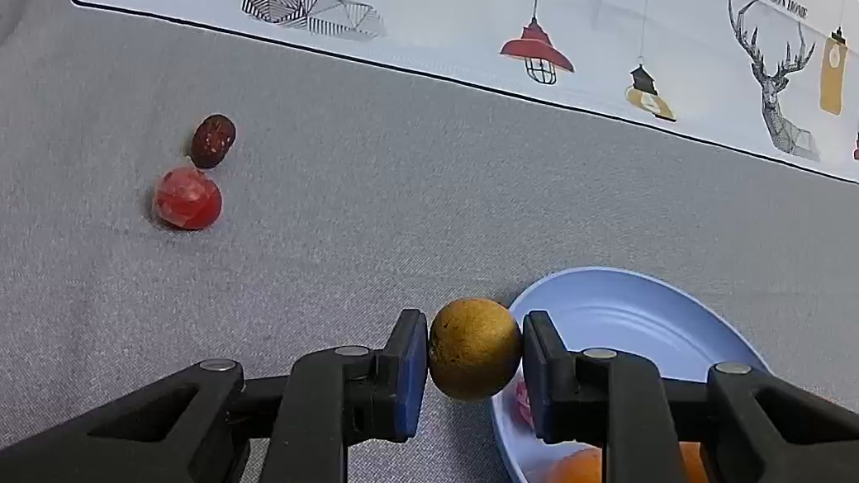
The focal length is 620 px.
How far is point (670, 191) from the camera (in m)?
0.519
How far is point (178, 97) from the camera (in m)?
0.351
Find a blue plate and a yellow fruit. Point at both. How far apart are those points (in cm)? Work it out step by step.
Blue plate: at (600, 308), depth ≈ 35.0 cm
Yellow fruit: at (476, 345), depth ≈ 13.6 cm
Gap in the image plane ≈ 8.1 cm
Depth gap = 35.0 − 13.6 = 21.4 cm
Total distance = √(gap in the image plane² + depth gap²) = √(8.1² + 21.4²) = 22.9 cm
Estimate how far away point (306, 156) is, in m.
0.366
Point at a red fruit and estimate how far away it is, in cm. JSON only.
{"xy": [187, 200], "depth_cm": 27.0}
